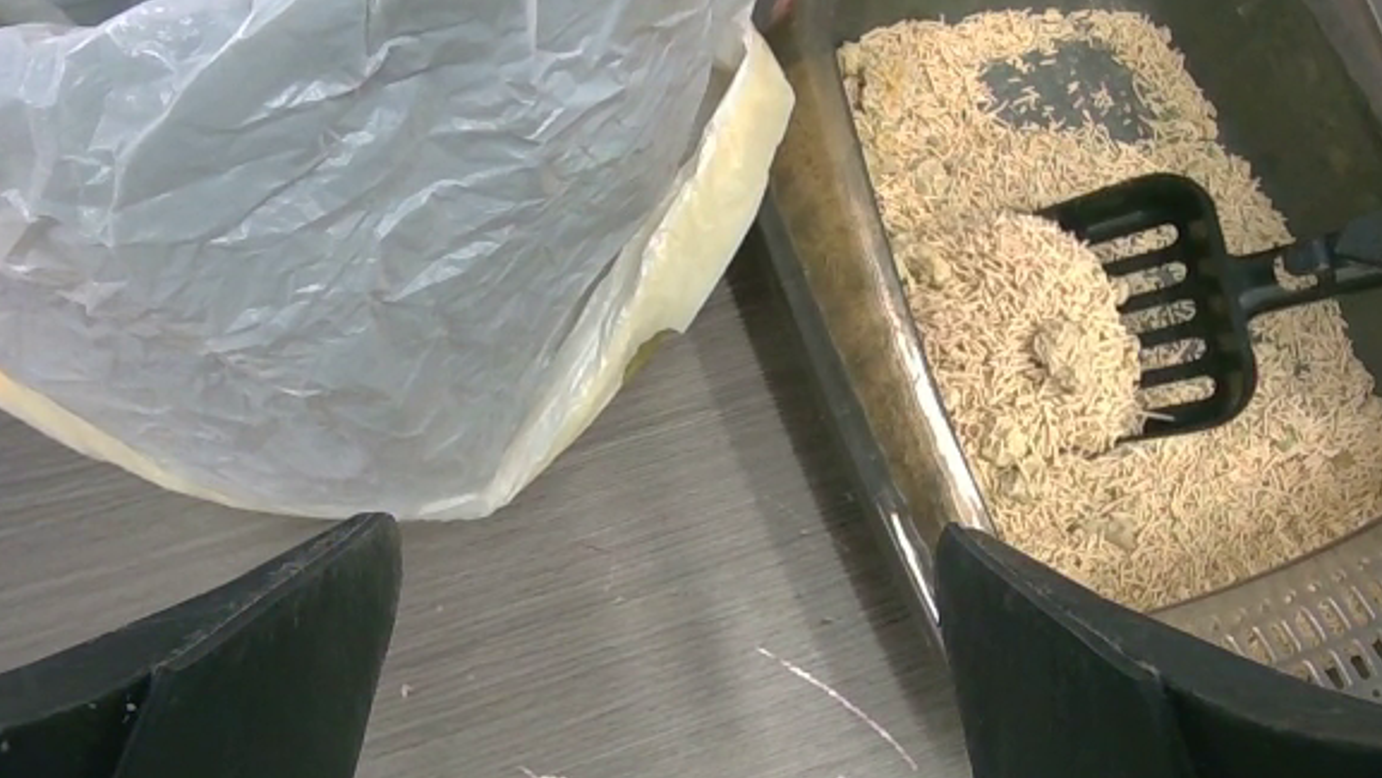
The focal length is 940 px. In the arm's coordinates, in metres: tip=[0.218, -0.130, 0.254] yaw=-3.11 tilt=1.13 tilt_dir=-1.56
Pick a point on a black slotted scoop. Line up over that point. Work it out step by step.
Black slotted scoop: pixel (1196, 293)
Going straight down, the gripper lands at: (635, 619)
Error right in the picture ≈ 0.210 m
Error up in the picture ≈ 0.121 m
Picture right, in the arm's axes = (cos(yaw), sin(yaw)) = (cos(-3.11), sin(-3.11)) = (-1.000, -0.032)
Picture up, in the arm's axes = (-sin(yaw), cos(yaw)) = (0.032, -1.000)
Move = error right · picture right + error up · picture up = 0.210 · (-1.000, -0.032) + 0.121 · (0.032, -1.000) = (-0.206, -0.128) m
Target = tip + move = (0.218, -0.130) + (-0.206, -0.128) = (0.012, -0.258) m
Distance to move = √((-0.206)² + (-0.128)²) = 0.243 m
Lined up already (within 0.02 m)? 0.243 ≥ 0.02, so no
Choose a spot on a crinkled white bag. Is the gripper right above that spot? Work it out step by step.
Crinkled white bag: pixel (324, 235)
Going straight down, the gripper lands at: (635, 619)
Error right in the picture ≈ -0.056 m
Error up in the picture ≈ 0.049 m
Picture right, in the arm's axes = (cos(yaw), sin(yaw)) = (cos(-3.11), sin(-3.11)) = (-1.000, -0.032)
Picture up, in the arm's axes = (-sin(yaw), cos(yaw)) = (0.032, -1.000)
Move = error right · picture right + error up · picture up = -0.056 · (-1.000, -0.032) + 0.049 · (0.032, -1.000) = (0.058, -0.047) m
Target = tip + move = (0.218, -0.130) + (0.058, -0.047) = (0.276, -0.177) m
Distance to move = √(0.058² + (-0.047)²) = 0.075 m
Lined up (within 0.02 m)? 0.075 ≥ 0.02, so no
